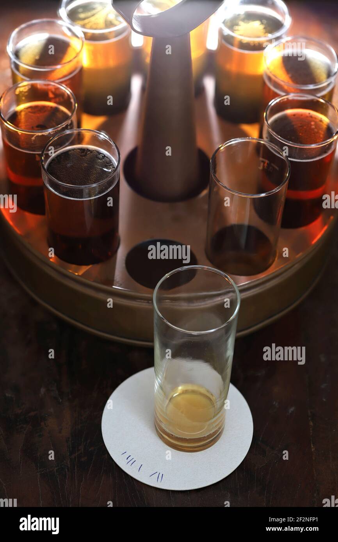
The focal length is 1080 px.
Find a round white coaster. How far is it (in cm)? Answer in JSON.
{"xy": [157, 454], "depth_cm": 75.3}
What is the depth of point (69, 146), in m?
0.806
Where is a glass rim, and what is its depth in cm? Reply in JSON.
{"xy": [194, 268], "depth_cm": 73.6}
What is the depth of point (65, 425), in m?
0.769
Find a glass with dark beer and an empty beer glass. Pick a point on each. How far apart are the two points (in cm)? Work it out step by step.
Glass with dark beer: pixel (82, 196), depth ≈ 77.2 cm
Empty beer glass: pixel (193, 355), depth ≈ 73.6 cm
Gap across the image ≈ 13.6 cm
Depth gap = 77.2 - 73.6 = 3.6 cm
Straight-line distance = √(gap across the image² + depth gap²) = √(13.6² + 3.6²) = 14.1 cm
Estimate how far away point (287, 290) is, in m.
0.825
